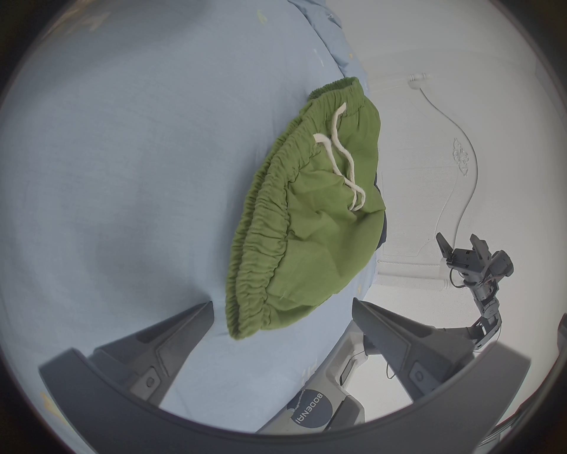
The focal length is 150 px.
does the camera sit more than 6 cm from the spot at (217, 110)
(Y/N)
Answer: Y
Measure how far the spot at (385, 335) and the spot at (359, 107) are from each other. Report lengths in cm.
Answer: 20.8 cm
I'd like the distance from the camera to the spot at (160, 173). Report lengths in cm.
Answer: 6.2 cm
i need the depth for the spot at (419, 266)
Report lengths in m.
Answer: 0.652 m
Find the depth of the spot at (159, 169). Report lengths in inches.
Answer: 2.4 in
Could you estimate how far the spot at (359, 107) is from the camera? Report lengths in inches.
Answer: 5.4 in
